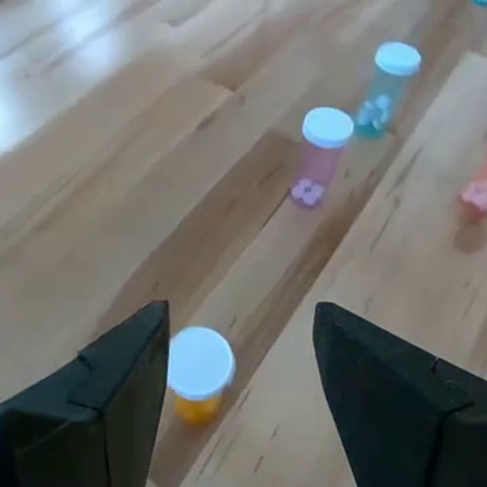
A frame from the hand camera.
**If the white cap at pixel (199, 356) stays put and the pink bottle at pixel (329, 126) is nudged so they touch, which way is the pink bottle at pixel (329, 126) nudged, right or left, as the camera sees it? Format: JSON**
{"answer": "left"}

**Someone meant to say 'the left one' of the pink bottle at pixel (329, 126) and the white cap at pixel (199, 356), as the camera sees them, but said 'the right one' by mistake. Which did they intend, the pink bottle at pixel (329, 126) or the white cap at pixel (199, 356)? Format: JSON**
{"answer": "the white cap"}

